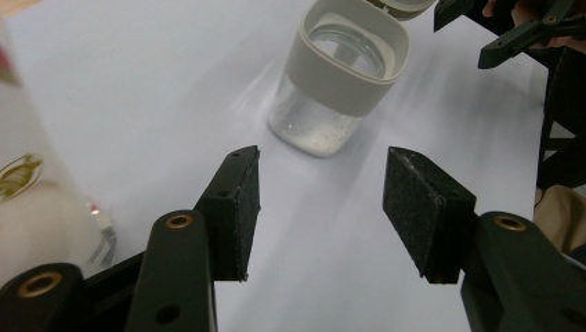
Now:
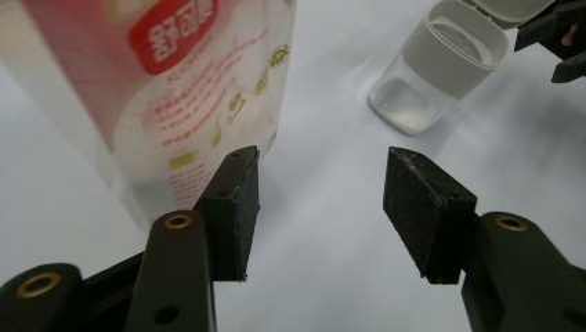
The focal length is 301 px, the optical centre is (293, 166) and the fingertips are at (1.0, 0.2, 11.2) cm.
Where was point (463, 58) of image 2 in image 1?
[355, 76]
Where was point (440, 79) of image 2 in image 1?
[335, 100]
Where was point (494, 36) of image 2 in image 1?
[393, 31]
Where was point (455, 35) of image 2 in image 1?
[350, 33]
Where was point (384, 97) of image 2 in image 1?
[287, 117]
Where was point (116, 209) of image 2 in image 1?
out of view
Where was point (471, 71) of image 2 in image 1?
[369, 87]
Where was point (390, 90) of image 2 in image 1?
[290, 109]
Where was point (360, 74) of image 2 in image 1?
[255, 90]
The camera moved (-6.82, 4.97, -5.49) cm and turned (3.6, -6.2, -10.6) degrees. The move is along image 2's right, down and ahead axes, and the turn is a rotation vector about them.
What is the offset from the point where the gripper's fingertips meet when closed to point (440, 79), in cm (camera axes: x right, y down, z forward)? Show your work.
Match in image 1: (335, 100)
Lens distortion: small
With the camera's turn undone = (335, 100) rotated by (-3.6, 6.2, 10.6) degrees = (378, 130)
Shift in x = 378 - 440 = -62 px
Pixels from centre = 378 - 293 = 85 px
Depth = (focal length * move right - pixels from centre * move ahead) / shift = (301 * (-6.82) - 85 * (-5.49)) / (-62) = (-2052.82 - (-466.65)) / (-62) = -1586.17 / (-62) = 25.6 cm
Right of the camera ~ 12.6 cm
Down from the camera ~ -7.4 cm
From the fingertips = (right, down, depth) - fingertips = (12.6, -7.4, 25.6) - (1.0, 0.2, 11.2) = (11.6, -7.6, 14.4) cm
Between the fingers? no
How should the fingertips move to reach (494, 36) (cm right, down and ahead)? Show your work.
Match in image 1: (393, 31)
Lens distortion: small
With the camera's turn undone = (393, 31) rotated by (-3.6, 6.2, 10.6) degrees = (450, 71)
Shift in x = 450 - 494 = -44 px
Pixels from centre = 450 - 293 = 157 px
Depth = (focal length * move right - pixels from centre * move ahead) / shift = (301 * (-6.82) - 157 * (-5.49)) / (-44) = (-2052.82 - (-861.93)) / (-44) = -1190.89 / (-44) = 27.1 cm
Right of the camera ~ 18.3 cm
Down from the camera ~ -11.8 cm
From the fingertips = (right, down, depth) - fingertips = (18.3, -11.8, 27.1) - (1.0, 0.2, 11.2) = (17.3, -12.0, 15.9) cm
Between the fingers? no
